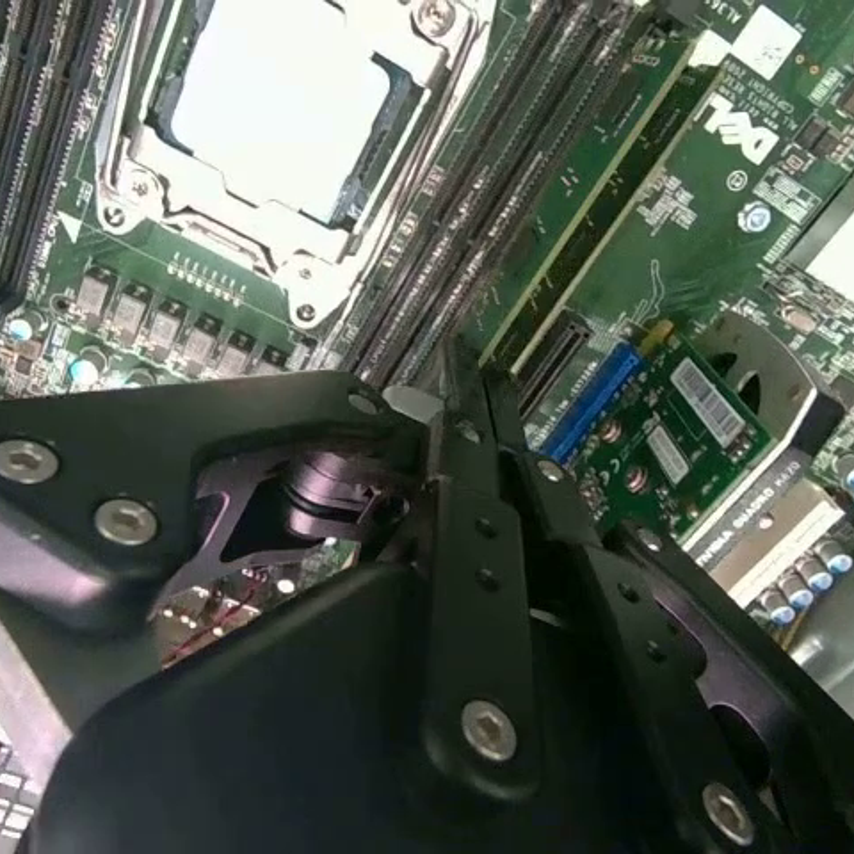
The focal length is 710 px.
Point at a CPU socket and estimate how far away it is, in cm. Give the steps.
Position in the image: (285, 123)
Opposite edges: (139, 34), (420, 176)
Apparent span = √((420 − 139)² + (176 − 34)²) = 315 px
Physical span ≈ 7.3 cm
Distance from the camera = focal length × physical span / apparent span = 710 × 7.3 / 315 = 16.5 cm
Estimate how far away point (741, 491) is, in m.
0.147
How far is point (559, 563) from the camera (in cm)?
10.6
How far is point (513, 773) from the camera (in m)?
0.062
